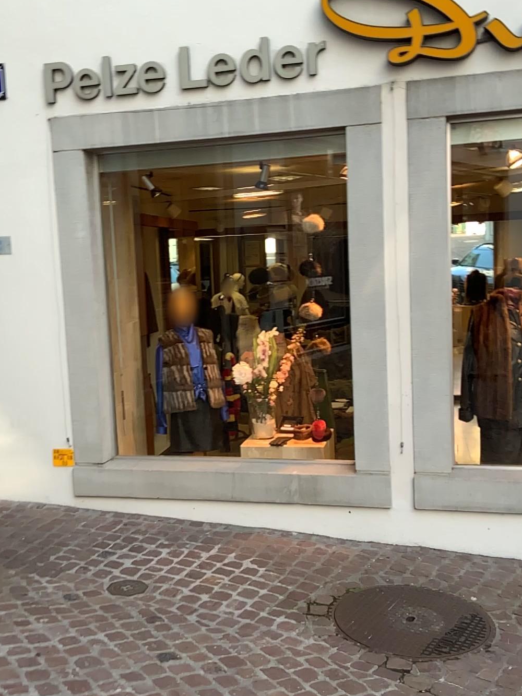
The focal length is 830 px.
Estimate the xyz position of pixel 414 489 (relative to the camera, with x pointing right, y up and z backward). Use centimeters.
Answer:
(84, -78, -460)

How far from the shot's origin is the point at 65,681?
298 cm

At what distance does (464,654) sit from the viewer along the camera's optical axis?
3453 mm

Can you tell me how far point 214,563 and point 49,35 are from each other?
3197mm

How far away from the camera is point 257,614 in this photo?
3.73 meters

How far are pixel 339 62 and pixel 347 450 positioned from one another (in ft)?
7.16

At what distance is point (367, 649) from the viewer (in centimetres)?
347

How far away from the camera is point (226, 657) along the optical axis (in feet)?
10.8

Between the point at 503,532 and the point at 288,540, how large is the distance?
1.17 meters

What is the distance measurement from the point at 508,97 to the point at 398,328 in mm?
1304

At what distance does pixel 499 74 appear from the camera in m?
4.27

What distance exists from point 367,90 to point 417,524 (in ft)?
7.77

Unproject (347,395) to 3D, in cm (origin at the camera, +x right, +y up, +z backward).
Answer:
(51, -28, -492)

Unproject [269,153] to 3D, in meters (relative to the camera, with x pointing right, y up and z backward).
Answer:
(0.05, 1.12, -4.77)

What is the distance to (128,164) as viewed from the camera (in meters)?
4.98

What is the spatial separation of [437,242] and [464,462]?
1.28 meters

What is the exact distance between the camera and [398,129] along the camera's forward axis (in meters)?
4.42

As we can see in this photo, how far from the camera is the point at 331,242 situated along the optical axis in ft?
16.3
